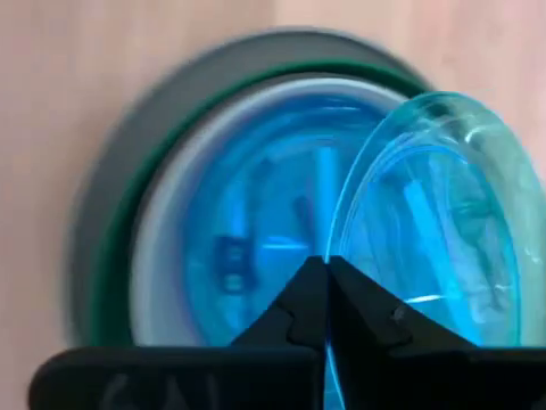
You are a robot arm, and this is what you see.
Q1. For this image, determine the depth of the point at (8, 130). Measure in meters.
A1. Depth: 0.164 meters.

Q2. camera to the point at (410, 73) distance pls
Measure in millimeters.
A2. Roughly 241 millimeters from the viewpoint.

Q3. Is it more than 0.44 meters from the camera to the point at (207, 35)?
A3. No.

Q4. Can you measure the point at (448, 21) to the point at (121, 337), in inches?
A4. ~11.0 inches

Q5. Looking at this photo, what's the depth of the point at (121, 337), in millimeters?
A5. I'd estimate 152 millimeters.

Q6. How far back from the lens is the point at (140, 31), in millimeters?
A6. Depth: 180 millimeters.

